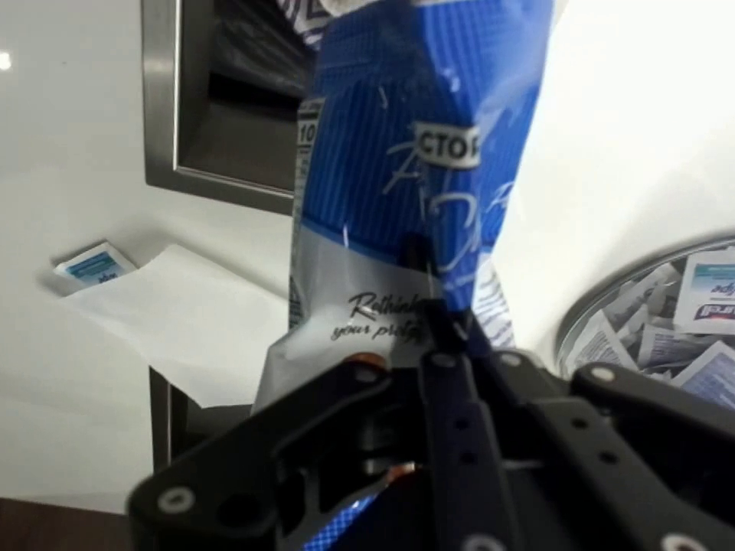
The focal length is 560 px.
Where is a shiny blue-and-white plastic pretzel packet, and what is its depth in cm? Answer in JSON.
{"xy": [416, 112], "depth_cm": 12.9}
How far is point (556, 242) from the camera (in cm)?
35.6
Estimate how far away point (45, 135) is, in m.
0.315
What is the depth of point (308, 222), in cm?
15.6
